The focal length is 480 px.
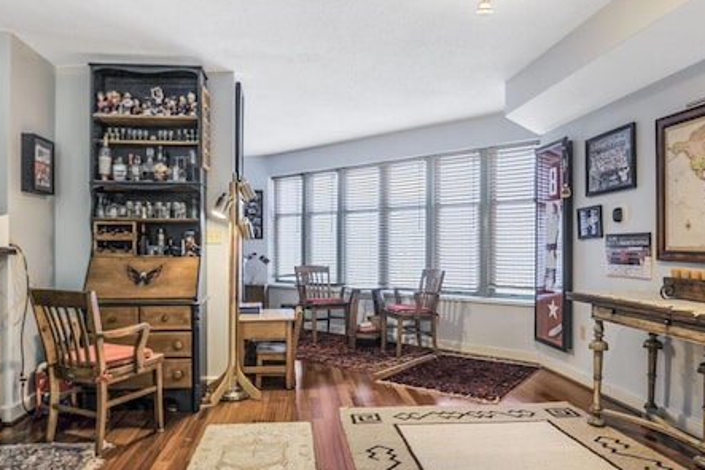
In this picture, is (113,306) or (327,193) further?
(327,193)

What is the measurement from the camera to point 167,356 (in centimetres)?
334

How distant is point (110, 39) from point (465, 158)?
3.95 metres

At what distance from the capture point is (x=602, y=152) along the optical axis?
400cm

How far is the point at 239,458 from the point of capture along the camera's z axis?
104 inches

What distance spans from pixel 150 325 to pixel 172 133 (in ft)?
5.06

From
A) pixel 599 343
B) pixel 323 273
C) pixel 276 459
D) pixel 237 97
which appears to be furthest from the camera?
pixel 323 273

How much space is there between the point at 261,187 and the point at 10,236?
448cm

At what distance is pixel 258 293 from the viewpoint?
7011 millimetres

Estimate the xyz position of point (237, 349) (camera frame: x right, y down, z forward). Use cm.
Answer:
(-91, 90, 377)

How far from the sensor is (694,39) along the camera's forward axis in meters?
2.68

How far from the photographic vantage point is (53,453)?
2670 mm

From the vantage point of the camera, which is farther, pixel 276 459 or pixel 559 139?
pixel 559 139

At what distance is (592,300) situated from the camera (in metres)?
3.10

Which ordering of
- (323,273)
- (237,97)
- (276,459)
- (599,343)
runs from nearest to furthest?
(276,459)
(599,343)
(237,97)
(323,273)

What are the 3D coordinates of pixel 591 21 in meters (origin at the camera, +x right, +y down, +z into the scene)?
(1.47, -1.32, 3.03)

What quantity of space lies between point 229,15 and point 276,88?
140 centimetres

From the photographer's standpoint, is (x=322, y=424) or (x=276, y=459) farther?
(x=322, y=424)

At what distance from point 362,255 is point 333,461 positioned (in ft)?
13.6

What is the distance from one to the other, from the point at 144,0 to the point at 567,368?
4.40m

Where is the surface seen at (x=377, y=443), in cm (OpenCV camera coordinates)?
(14, 122, 287)

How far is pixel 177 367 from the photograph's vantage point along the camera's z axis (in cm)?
335

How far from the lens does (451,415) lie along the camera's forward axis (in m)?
3.39
